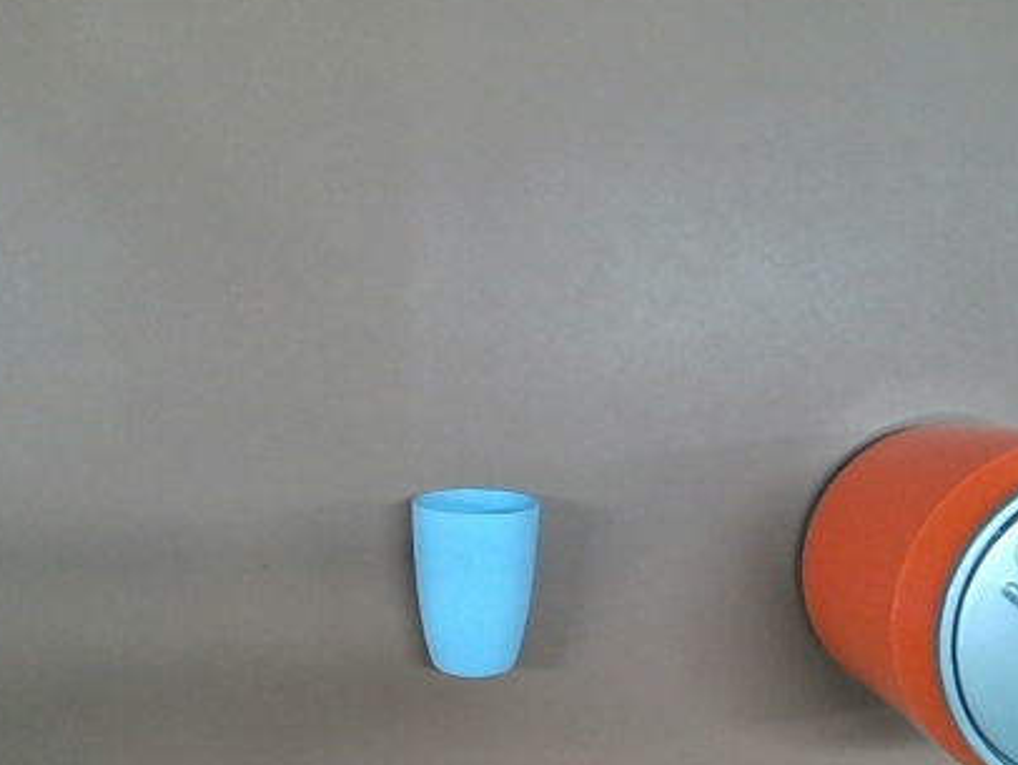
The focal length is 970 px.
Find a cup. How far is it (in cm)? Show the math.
Location: (477, 535)
Edge pixels: (476, 490), (476, 675)
Size in the image = 675 - 490 = 185 px
Physical size ~ 11.8 cm
Depth = focal length * physical size / size in the image = 970 * 11.8 / 185 = 61.9 cm
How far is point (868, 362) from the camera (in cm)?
61.3
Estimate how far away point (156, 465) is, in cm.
63.1
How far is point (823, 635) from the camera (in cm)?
60.6
